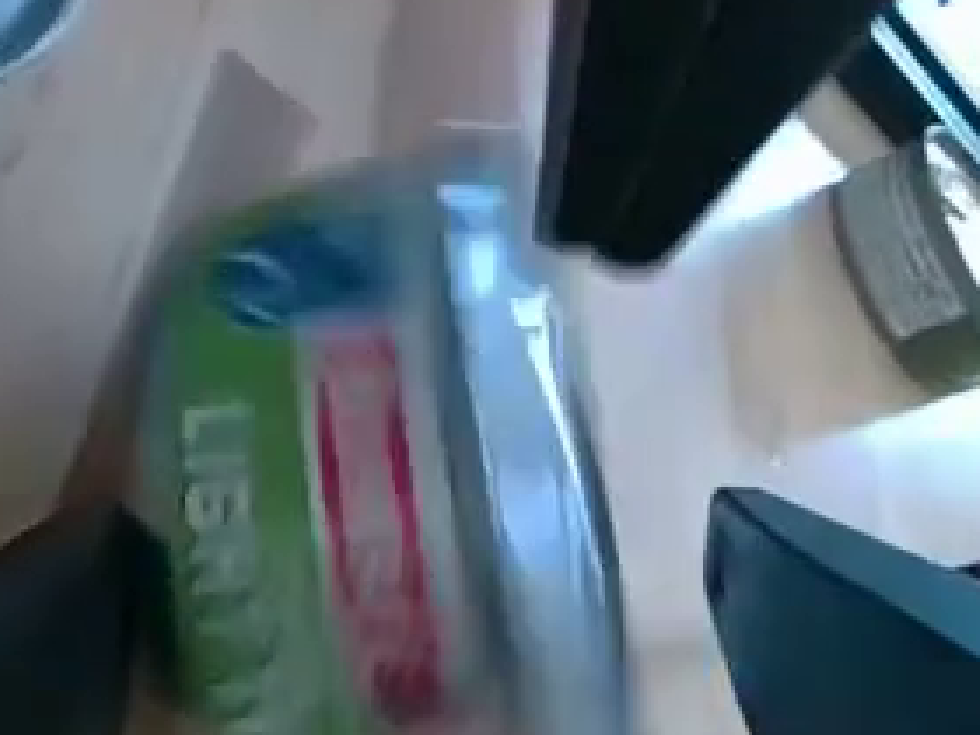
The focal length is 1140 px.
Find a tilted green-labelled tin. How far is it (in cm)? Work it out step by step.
Pixel: (397, 568)
Opposite edges: (164, 601), (602, 505)
Size in pixels = sqrt((602 - 164)^2 + (601 - 505)^2) = 448 px
Real size ≈ 4.0 cm
Depth = focal length * real size / size in pixels = 1140 * 4.0 / 448 = 10.2 cm
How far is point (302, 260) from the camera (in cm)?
10.4
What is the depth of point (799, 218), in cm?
35.3
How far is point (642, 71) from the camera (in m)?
0.077
